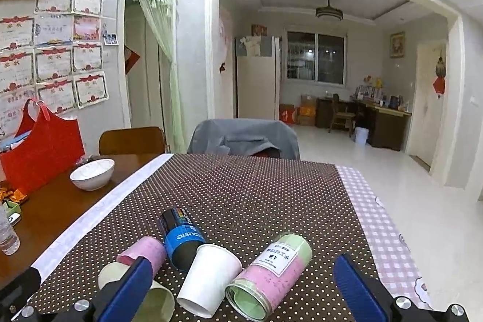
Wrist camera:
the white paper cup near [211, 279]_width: 5.4 cm
